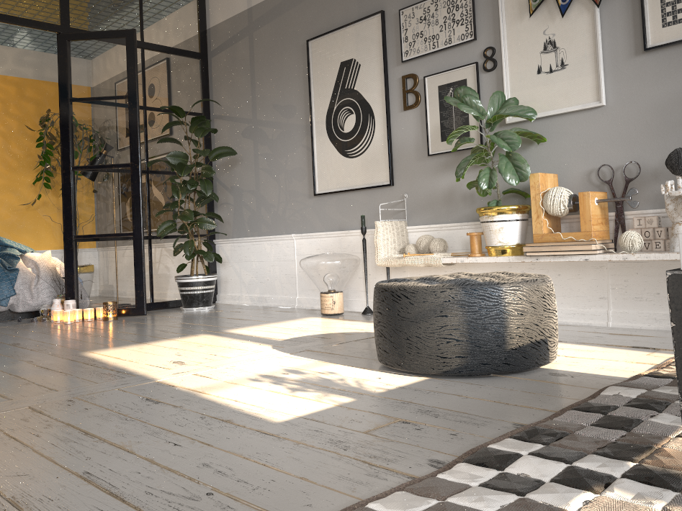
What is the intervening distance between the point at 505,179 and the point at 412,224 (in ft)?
3.43

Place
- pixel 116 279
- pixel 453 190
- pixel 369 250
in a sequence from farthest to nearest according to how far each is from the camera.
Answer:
1. pixel 116 279
2. pixel 369 250
3. pixel 453 190

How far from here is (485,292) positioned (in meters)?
2.27

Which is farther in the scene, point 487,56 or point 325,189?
point 325,189

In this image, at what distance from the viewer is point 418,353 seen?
7.70 ft

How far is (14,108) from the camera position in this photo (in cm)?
730

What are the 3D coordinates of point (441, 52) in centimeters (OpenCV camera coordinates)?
(65, -131, 406)

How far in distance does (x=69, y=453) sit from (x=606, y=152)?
2.88 metres

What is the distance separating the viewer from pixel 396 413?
1.90 m

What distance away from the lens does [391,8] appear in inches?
171

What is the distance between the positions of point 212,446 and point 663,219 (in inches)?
99.4

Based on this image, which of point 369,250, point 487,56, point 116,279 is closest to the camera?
point 487,56

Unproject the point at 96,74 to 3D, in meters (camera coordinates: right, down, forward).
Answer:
(-1.98, -1.46, 5.07)

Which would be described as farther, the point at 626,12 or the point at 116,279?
the point at 116,279

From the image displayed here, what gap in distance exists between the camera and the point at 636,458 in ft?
4.50

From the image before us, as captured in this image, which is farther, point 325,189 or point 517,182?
point 325,189

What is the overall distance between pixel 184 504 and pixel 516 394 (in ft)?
3.77

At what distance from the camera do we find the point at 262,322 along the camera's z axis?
4.29m

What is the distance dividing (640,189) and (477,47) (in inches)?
52.3

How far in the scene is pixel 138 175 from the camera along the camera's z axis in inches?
199

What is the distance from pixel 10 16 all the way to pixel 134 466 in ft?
14.8

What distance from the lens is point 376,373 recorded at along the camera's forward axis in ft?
8.11

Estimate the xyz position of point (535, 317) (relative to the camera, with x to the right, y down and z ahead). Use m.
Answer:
(0.70, 0.22, 2.33)
